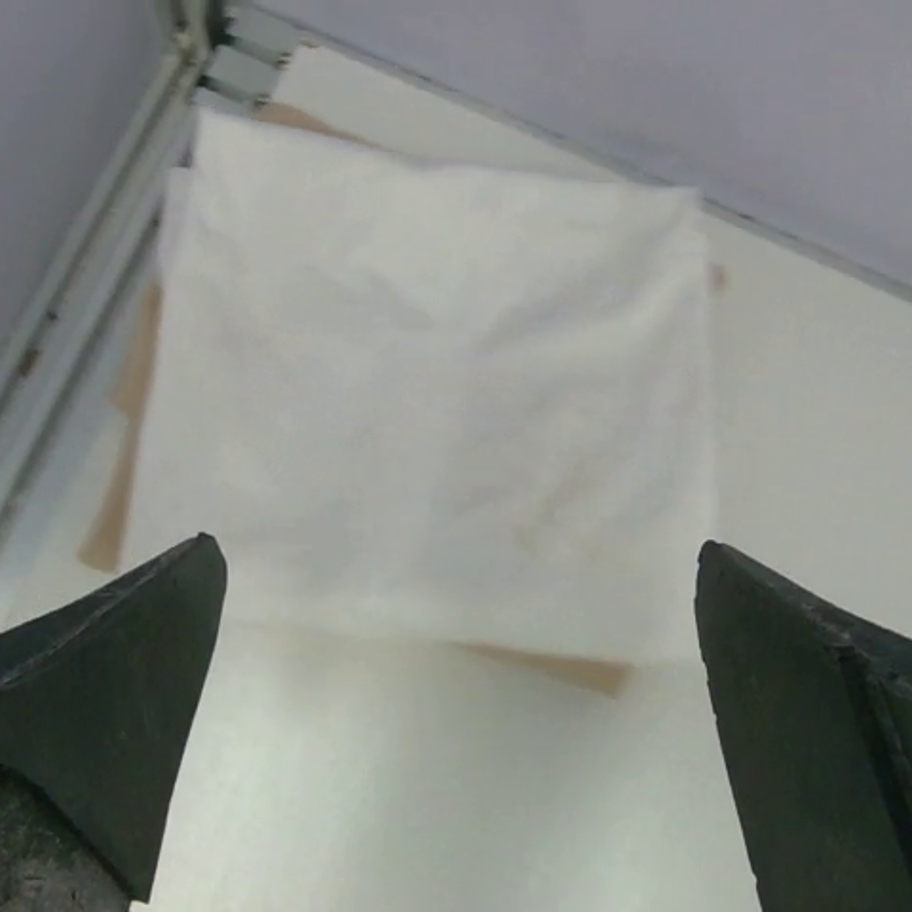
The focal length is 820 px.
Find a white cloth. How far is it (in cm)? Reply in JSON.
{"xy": [428, 441], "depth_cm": 37.7}
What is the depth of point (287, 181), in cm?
40.2
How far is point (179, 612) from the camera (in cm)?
12.3
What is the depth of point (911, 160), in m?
0.385
